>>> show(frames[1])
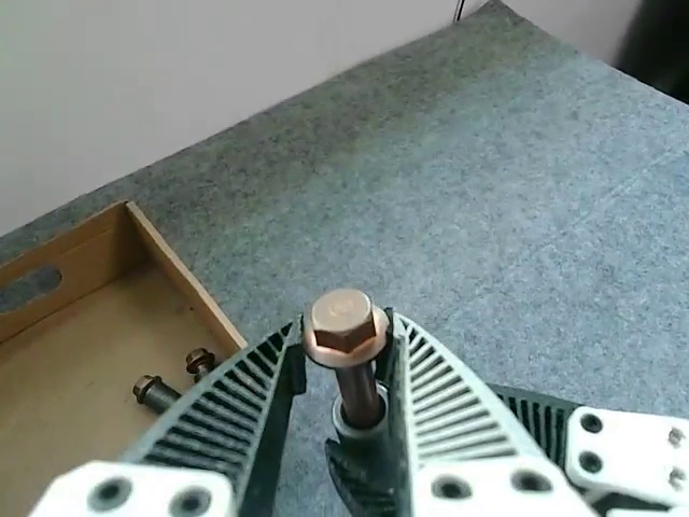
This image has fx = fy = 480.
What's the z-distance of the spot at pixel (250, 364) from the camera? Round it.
10 cm.
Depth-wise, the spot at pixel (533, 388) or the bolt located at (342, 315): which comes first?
The bolt located at (342, 315).
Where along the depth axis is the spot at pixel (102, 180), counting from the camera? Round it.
46 cm.
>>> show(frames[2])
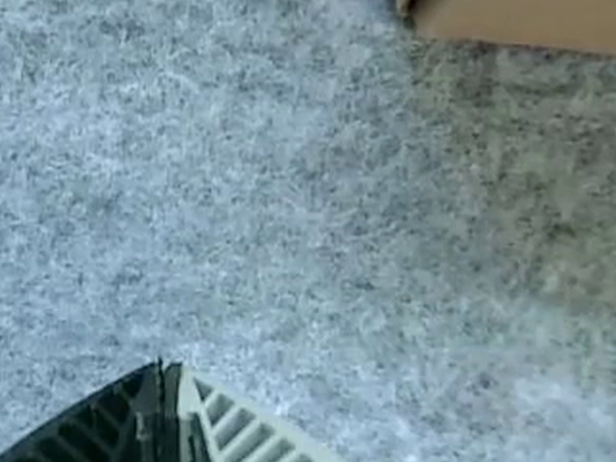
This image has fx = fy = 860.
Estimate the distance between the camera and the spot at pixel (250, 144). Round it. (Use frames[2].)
13 cm.
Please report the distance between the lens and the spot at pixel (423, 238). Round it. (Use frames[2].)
13 cm.
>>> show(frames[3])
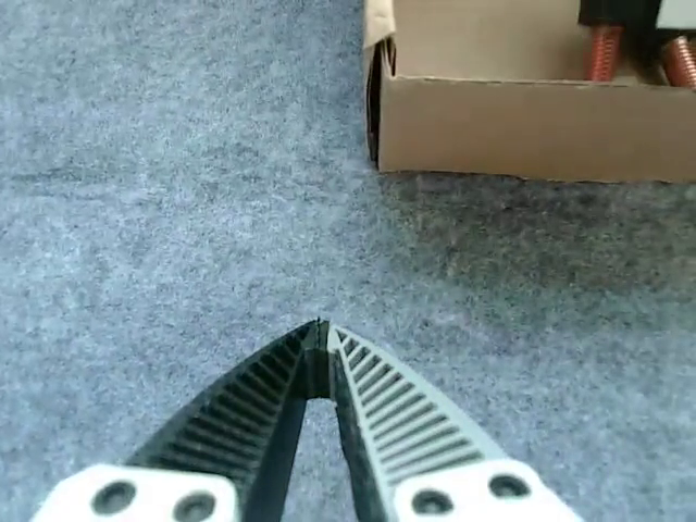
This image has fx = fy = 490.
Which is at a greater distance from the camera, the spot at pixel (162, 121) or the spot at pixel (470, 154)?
The spot at pixel (162, 121).
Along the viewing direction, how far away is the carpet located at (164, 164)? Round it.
17 cm.
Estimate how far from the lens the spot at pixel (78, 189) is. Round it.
17 cm.
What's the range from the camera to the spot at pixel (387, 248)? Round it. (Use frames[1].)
42 cm.
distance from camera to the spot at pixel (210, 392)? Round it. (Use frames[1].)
9 cm.
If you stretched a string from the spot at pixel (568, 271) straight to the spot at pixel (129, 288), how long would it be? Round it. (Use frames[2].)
7 cm.
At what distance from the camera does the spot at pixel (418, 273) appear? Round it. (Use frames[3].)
16 cm.
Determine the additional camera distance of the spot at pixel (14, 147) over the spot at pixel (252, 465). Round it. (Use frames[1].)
30 cm.
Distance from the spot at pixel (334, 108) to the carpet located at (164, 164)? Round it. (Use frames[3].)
6 cm.
